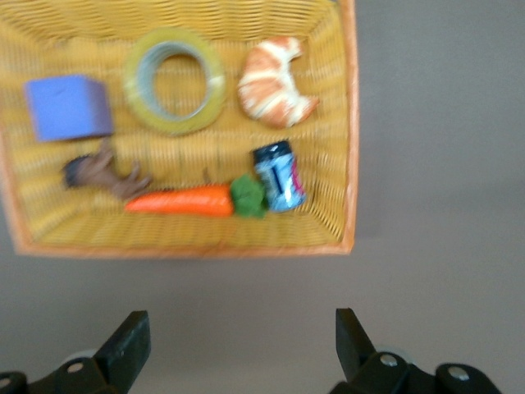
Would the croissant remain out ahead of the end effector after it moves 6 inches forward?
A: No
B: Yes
B: Yes
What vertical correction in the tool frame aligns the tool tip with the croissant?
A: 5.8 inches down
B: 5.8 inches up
B: 5.8 inches up
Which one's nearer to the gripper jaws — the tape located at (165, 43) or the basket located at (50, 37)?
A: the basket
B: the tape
B: the tape
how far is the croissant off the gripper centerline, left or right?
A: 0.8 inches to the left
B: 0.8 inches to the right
B: 0.8 inches to the right
